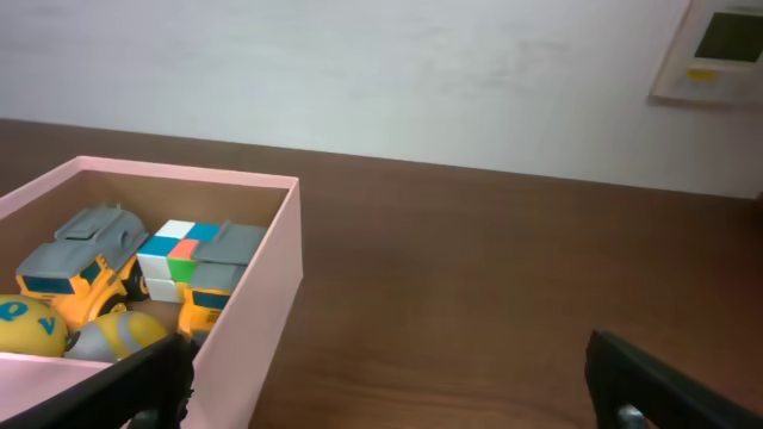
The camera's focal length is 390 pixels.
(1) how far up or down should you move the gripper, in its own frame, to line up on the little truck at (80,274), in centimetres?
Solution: 7.6 cm down
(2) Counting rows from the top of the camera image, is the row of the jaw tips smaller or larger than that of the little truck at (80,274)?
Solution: Larger
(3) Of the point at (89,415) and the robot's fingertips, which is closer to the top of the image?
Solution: The robot's fingertips
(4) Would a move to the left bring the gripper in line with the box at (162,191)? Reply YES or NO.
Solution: YES
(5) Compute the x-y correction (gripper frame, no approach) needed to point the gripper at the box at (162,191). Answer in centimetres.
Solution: 18.7 cm left, 4.9 cm down
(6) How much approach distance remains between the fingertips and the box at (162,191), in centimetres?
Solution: 23.5 cm
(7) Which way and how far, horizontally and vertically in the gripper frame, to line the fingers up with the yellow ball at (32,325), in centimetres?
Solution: 19.7 cm left, 7.8 cm down
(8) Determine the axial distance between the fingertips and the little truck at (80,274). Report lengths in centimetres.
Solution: 14.8 cm
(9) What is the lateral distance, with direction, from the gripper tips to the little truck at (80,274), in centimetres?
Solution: 20.5 cm left
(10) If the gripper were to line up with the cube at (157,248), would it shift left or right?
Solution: Left
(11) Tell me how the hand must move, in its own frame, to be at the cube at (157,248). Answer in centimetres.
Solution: 17.7 cm left, 8.2 cm down, 19.5 cm forward
